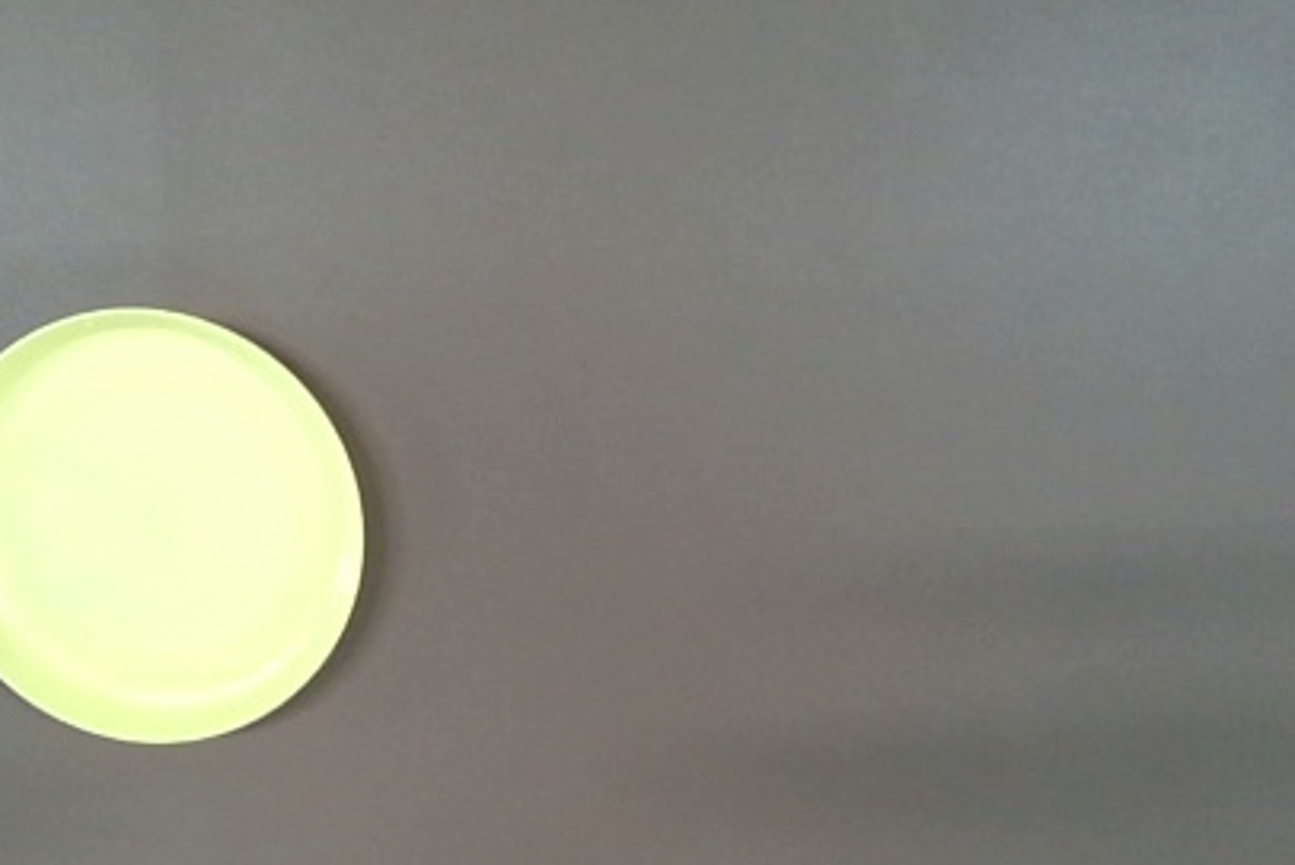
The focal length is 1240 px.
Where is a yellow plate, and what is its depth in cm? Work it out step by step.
Location: (138, 505)
Opposite edges: (145, 311), (145, 742)
Span in the image = 742 − 311 = 431 px
True span ≈ 18.5 cm
Distance from the camera = focal length × true span / span in the image = 1240 × 18.5 / 431 = 53.2 cm
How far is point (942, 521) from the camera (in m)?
0.521
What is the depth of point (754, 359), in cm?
50.9
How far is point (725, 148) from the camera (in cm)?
49.1
